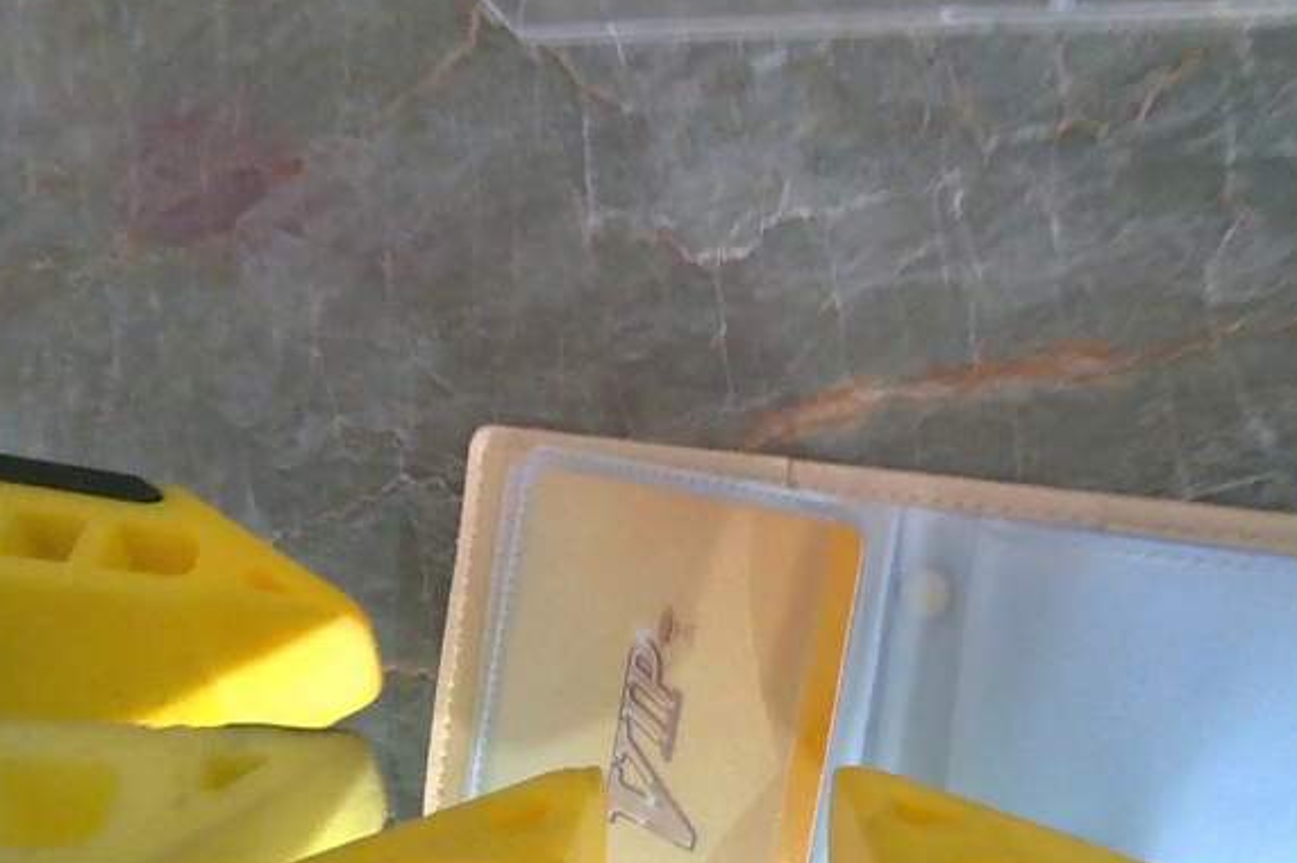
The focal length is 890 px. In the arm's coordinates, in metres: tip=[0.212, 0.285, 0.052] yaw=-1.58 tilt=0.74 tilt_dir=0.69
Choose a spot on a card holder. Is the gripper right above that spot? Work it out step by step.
Card holder: at (1164, 689)
Spot straight below the gripper: (838, 754)
Error right in the image ≈ 0.040 m
Error up in the image ≈ 0.011 m
Image right, in the arm's axes = (cos(yaw), sin(yaw)) = (cos(-1.58), sin(-1.58)) = (-0.009, -1.000)
Image up, in the arm's axes = (-sin(yaw), cos(yaw)) = (1.000, -0.009)
Move = error right × image right + error up × image up = 0.040 × (-0.009, -1.000) + 0.011 × (1.000, -0.009) = (0.011, -0.040) m
New position = tip + move = (0.212, 0.285) + (0.011, -0.040) = (0.223, 0.245) m
Length of the move = √(0.011² + (-0.040)²) = 0.041 m
Lined up (within 0.02 m)? 0.041 ≥ 0.02, so no
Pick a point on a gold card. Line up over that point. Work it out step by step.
Gold card: at (664, 643)
Spot straight below the gripper: (838, 754)
Error right in the image ≈ -0.028 m
Error up in the image ≈ 0.014 m
Image right, in the arm's axes = (cos(yaw), sin(yaw)) = (cos(-1.58), sin(-1.58)) = (-0.009, -1.000)
Image up, in the arm's axes = (-sin(yaw), cos(yaw)) = (1.000, -0.009)
Move = error right × image right + error up × image up = -0.028 × (-0.009, -1.000) + 0.014 × (1.000, -0.009) = (0.014, 0.028) m
New position = tip + move = (0.212, 0.285) + (0.014, 0.028) = (0.226, 0.313) m
Length of the move = √(0.014² + 0.028²) = 0.031 m
Lined up to begin with (within 0.02 m)? 0.031 ≥ 0.02, so no
